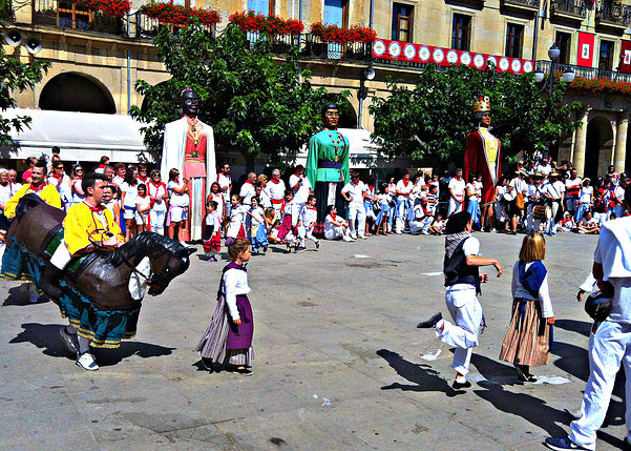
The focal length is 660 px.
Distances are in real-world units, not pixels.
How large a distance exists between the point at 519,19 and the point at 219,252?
22947mm

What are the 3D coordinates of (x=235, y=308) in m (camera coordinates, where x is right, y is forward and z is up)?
(-0.70, 5.81, -0.73)

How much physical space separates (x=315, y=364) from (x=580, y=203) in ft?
51.9

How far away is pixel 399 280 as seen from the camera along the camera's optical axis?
10.5 meters

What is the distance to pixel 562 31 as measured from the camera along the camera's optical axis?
3165 centimetres

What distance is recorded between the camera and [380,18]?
1017 inches

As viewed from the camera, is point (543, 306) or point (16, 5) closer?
point (543, 306)

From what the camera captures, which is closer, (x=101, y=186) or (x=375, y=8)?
(x=101, y=186)

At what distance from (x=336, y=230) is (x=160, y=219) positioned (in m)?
4.11

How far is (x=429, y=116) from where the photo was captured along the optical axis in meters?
20.9

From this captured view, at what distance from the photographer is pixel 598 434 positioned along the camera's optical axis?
4.85 metres

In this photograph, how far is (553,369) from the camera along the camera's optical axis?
6.33 meters

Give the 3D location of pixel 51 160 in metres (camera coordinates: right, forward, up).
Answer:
(-5.25, 13.14, 1.30)

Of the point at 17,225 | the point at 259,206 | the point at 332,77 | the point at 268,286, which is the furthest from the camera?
the point at 332,77

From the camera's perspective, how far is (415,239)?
52.2 feet

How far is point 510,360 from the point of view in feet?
19.1

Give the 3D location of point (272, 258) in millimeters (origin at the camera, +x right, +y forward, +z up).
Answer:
(-798, 12249, -603)

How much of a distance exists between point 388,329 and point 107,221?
10.9 feet

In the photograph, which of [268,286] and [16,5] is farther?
[16,5]

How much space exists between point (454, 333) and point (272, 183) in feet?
28.8

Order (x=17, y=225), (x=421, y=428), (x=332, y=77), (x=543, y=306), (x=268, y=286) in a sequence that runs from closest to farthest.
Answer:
(x=421, y=428)
(x=543, y=306)
(x=17, y=225)
(x=268, y=286)
(x=332, y=77)

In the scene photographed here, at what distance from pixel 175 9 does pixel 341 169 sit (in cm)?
886

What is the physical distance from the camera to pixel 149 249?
226 inches
